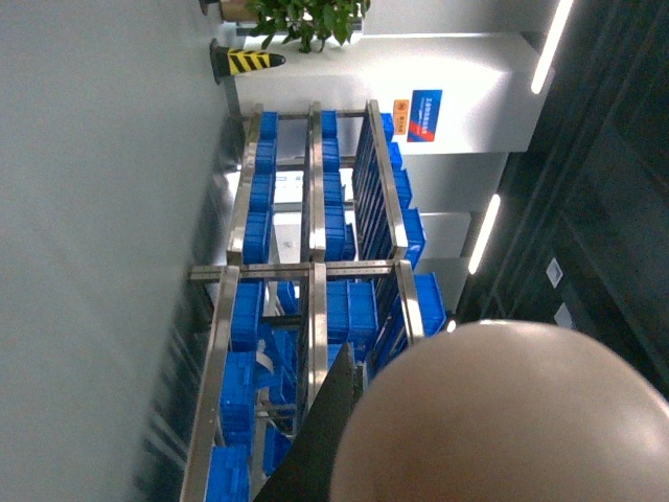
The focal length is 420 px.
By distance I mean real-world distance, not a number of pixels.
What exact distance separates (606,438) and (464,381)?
23 mm

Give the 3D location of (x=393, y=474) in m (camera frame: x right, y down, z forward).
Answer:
(0.008, 0.037, 0.072)

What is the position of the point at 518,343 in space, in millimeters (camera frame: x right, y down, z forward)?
(34, 16, 82)

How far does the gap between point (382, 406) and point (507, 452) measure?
0.077ft

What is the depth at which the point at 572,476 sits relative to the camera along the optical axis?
0.211ft

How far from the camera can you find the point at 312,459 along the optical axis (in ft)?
0.278

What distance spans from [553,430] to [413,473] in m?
0.024

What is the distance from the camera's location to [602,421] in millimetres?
68

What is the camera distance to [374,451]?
76 millimetres

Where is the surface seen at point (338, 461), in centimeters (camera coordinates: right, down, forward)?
(-0.2, 3.9, 8.2)

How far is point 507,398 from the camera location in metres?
0.074

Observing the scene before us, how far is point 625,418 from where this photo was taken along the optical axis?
0.225ft

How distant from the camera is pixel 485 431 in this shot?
7.0cm

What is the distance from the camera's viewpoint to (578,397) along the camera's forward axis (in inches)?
2.82

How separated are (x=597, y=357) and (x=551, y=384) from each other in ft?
0.038

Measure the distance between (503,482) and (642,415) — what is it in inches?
1.03

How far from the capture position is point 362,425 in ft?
0.267

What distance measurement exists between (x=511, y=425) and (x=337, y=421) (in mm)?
38
